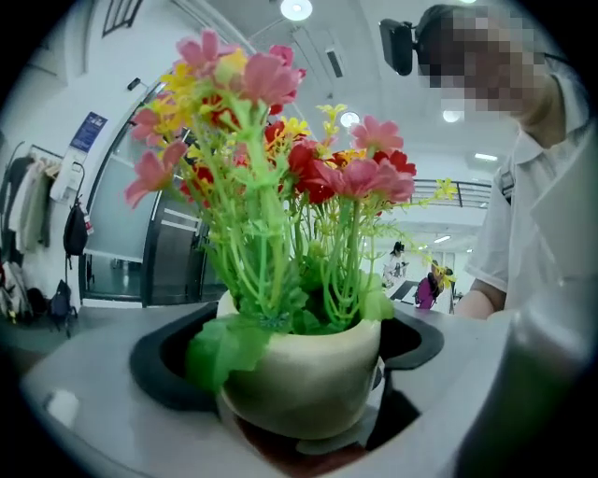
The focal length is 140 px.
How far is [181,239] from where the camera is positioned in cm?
180.5

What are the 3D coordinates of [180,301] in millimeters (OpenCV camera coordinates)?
(-1917, 1071, 1767)

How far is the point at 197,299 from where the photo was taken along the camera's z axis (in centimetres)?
202.1

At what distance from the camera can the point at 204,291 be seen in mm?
2129

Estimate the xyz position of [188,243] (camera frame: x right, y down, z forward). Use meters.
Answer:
(-1.752, 0.128, 1.896)

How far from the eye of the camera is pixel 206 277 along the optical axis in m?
2.168

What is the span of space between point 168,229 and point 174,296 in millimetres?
1050

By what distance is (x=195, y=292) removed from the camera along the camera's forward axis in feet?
6.566

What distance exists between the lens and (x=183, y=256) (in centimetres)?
183.4

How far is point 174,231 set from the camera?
169.3 cm

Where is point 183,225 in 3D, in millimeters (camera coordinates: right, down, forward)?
(-1781, -149, 1819)

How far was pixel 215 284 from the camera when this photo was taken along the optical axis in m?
2.331

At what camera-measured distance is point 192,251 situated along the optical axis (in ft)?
6.464
